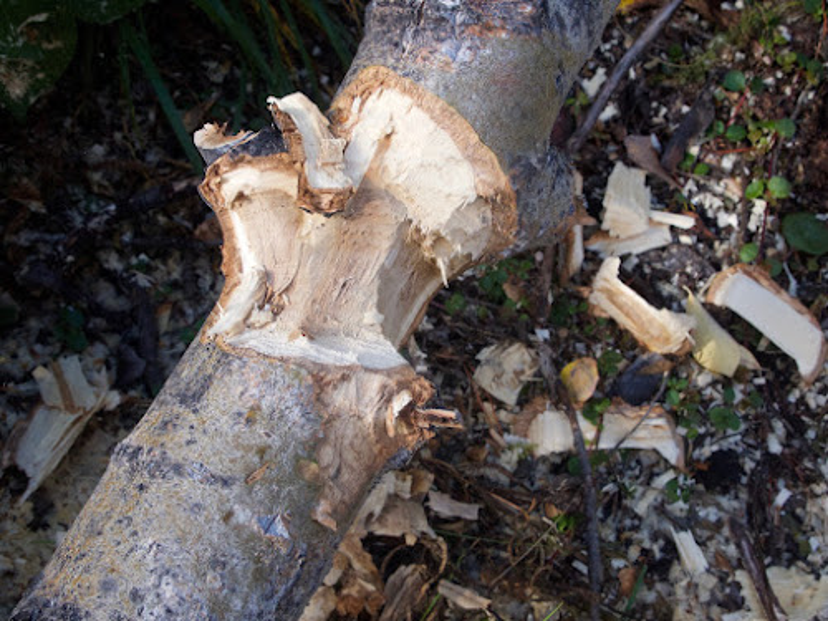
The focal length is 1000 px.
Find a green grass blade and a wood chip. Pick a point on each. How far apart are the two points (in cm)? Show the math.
Green grass blade: at (161, 91), depth ≈ 69.0 cm
Wood chip: at (640, 313), depth ≈ 71.2 cm
Difference in the image plane ≈ 36.9 cm
Depth difference = 71.2 − 69.0 = 2.2 cm
Straight-line distance = √(difference in the image plane² + depth difference²) = √(36.9² + 2.2²) = 37.0 cm
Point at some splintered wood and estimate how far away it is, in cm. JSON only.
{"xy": [353, 224], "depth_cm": 52.3}
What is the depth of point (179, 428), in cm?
49.6
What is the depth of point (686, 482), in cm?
70.0
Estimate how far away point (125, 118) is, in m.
0.72
